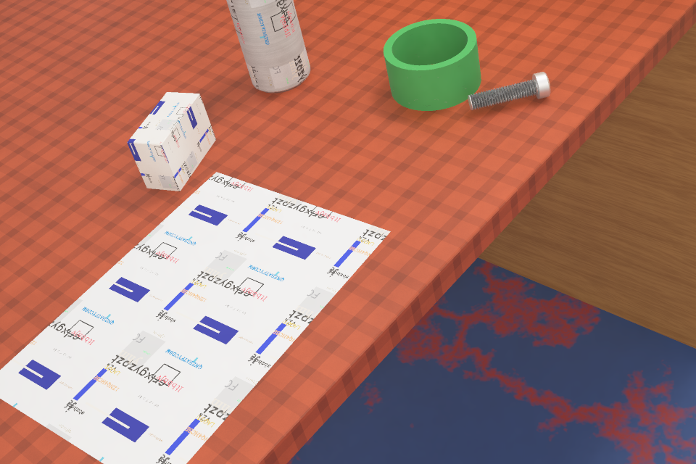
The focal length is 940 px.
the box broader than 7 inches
no
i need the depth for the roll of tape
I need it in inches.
35.8
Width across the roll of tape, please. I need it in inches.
3.5
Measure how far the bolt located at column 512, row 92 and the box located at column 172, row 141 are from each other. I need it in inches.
12.9
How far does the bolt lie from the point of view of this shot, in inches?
35.6
